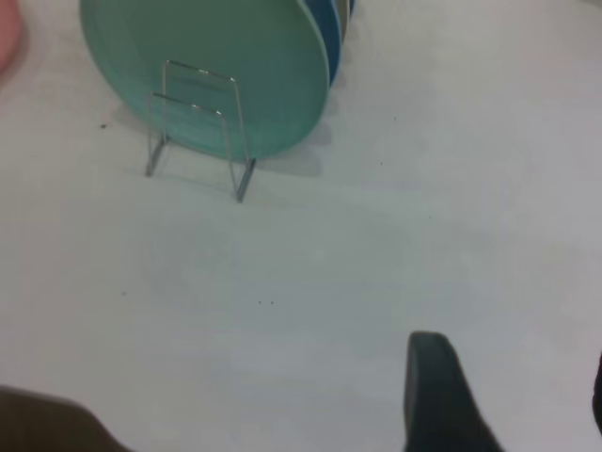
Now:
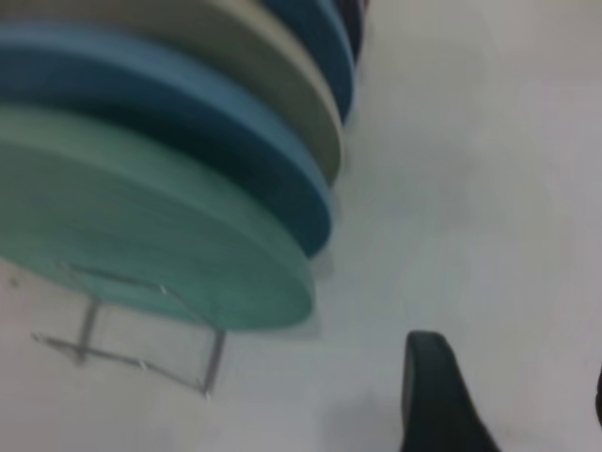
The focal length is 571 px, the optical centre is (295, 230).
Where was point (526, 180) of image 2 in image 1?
[468, 97]
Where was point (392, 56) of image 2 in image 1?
[378, 19]
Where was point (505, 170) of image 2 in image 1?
[454, 90]
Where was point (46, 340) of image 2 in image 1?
[125, 162]
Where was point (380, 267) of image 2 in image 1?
[365, 139]
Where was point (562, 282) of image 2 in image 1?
[491, 157]
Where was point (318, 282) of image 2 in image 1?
[321, 145]
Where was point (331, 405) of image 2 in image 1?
[327, 216]
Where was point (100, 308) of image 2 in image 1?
[165, 146]
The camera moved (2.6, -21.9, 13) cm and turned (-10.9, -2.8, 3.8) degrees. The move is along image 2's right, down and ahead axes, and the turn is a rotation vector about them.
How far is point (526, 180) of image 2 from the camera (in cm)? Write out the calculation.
Match in image 1: (468, 97)
Lens distortion: small
Corrected for the turn = (468, 97) rotated by (10.9, 2.8, -3.8) degrees = (498, -41)
Shift in y = -41 - 180 = -221 px
Pixels from centre = -41 - 230 = -271 px
Depth = (focal length * move down - pixels from centre * move ahead) / shift = (571 * (-21.9) - (-271) * 13) / (-221) = (-12504.9 - (-3523)) / (-221) = -8981.9 / (-221) = 40.6 cm
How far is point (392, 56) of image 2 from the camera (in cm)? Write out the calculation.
Match in image 1: (378, 19)
Lens distortion: small
Corrected for the turn = (378, 19) rotated by (10.9, 2.8, -3.8) degrees = (397, -125)
Shift in y = -125 - 56 = -181 px
Pixels from centre = -125 - 230 = -355 px
Depth = (focal length * move down - pixels from centre * move ahead) / shift = (571 * (-21.9) - (-355) * 13) / (-181) = (-12504.9 - (-4615)) / (-181) = -7889.9 / (-181) = 43.6 cm
